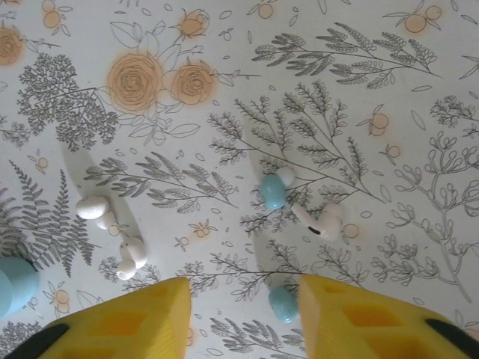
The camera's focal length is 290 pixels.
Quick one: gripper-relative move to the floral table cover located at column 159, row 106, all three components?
left: 5.6 cm, up: 3.3 cm, forward: 13.0 cm

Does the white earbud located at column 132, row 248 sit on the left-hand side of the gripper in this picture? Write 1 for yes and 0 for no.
1

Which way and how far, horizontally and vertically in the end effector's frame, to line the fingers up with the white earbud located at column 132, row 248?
left: 7.3 cm, down: 5.1 cm

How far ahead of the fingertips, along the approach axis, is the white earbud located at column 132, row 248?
approx. 8.5 cm

